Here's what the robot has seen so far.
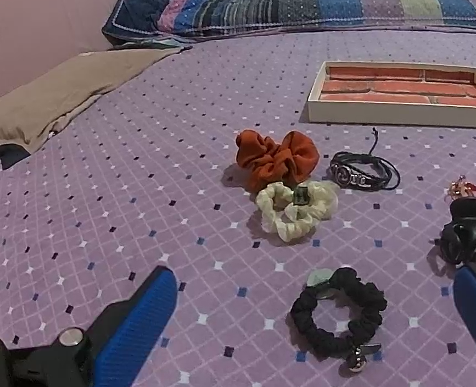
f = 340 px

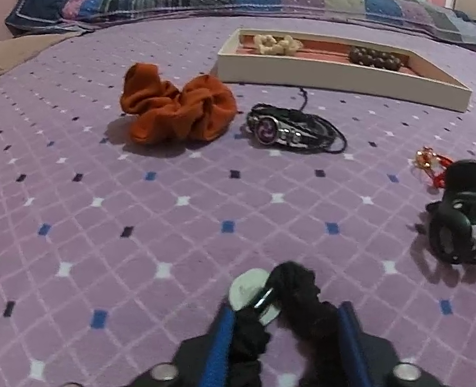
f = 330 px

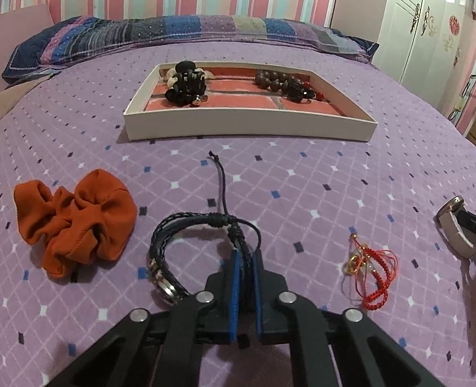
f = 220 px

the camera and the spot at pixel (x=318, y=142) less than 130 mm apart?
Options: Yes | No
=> No
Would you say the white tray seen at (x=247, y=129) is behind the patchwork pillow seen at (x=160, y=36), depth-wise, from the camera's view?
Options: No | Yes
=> No
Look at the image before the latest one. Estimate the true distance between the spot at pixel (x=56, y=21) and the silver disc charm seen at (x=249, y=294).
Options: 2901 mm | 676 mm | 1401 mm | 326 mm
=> 1401 mm
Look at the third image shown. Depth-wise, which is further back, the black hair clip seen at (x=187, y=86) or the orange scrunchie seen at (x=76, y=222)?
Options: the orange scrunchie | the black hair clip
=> the black hair clip
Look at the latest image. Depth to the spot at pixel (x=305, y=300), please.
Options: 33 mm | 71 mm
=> 71 mm
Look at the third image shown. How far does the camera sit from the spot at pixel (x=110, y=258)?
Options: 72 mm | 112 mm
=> 112 mm
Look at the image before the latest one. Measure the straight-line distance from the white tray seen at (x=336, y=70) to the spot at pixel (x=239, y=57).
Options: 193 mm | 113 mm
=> 113 mm
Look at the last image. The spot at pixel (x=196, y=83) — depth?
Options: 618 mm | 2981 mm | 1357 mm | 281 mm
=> 281 mm
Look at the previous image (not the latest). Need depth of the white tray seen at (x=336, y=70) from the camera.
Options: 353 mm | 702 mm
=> 353 mm
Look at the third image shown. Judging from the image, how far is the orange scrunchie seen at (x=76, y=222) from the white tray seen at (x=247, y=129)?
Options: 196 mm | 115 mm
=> 196 mm
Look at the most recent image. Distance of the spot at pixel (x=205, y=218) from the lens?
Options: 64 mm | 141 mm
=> 141 mm
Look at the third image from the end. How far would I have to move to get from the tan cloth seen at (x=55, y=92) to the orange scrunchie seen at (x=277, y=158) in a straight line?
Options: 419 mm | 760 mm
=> 760 mm
